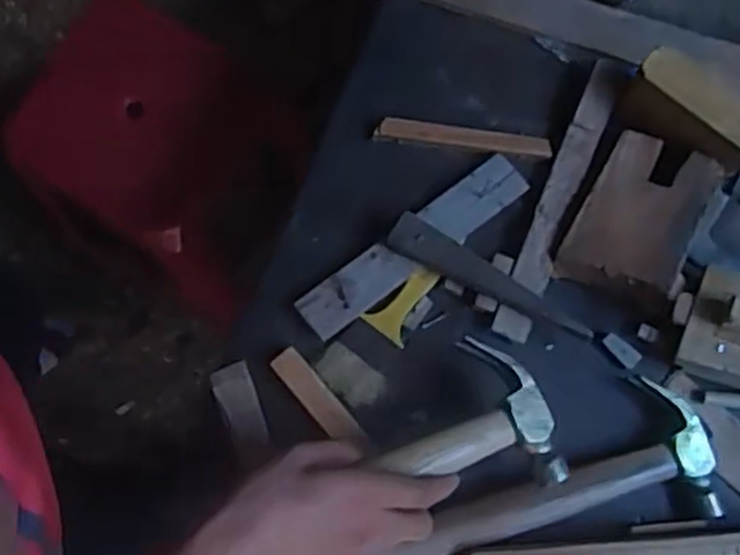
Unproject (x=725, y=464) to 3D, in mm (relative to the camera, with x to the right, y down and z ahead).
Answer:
(290, 153, 637)

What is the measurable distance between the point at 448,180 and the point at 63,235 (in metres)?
0.87

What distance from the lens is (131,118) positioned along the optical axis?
1.06m

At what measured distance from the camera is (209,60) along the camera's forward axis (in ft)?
3.41

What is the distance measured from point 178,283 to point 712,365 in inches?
37.53

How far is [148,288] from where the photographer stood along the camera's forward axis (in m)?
1.37

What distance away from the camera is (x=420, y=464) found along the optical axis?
547mm

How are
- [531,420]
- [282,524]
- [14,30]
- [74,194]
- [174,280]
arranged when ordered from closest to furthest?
[282,524]
[531,420]
[74,194]
[174,280]
[14,30]

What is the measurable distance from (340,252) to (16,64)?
1.10m

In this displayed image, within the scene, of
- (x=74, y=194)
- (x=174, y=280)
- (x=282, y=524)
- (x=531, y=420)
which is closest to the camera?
(x=282, y=524)

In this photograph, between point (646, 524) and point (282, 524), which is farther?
point (646, 524)

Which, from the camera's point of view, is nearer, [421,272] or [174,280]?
[421,272]

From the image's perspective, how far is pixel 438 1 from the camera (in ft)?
2.43

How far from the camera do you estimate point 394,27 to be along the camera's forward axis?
2.399 feet

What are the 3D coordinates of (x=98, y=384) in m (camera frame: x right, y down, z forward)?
(-0.476, 0.190, 1.417)

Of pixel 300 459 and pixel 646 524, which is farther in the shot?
pixel 646 524

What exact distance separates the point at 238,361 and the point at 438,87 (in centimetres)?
30.4

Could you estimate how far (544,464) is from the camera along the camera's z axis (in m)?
0.57

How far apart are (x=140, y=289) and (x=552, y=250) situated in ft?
2.90

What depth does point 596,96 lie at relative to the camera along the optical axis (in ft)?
2.32

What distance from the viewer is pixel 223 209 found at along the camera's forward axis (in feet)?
4.42

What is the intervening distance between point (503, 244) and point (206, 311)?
821 millimetres

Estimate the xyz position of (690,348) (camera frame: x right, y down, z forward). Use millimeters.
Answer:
(259, 58, 636)
